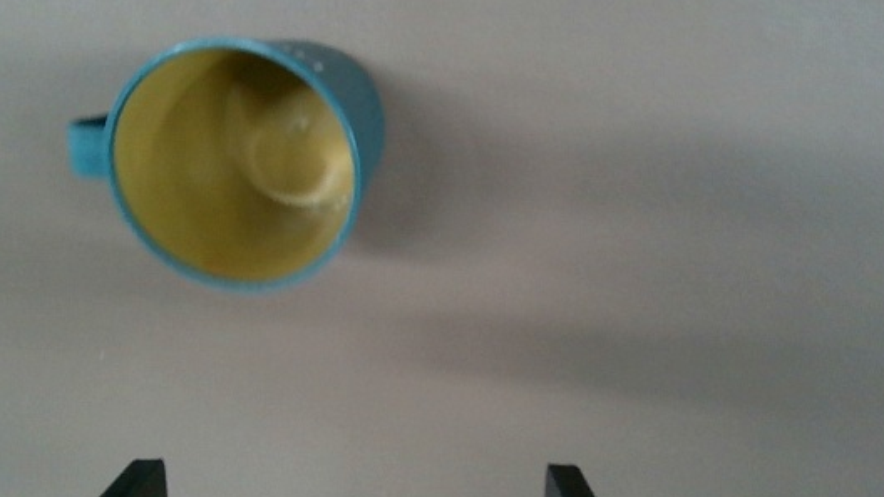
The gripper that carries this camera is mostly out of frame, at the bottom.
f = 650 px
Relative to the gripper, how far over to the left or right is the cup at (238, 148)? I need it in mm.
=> 64 millimeters to the left.
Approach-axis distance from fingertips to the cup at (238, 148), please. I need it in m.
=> I'd say 0.15 meters.
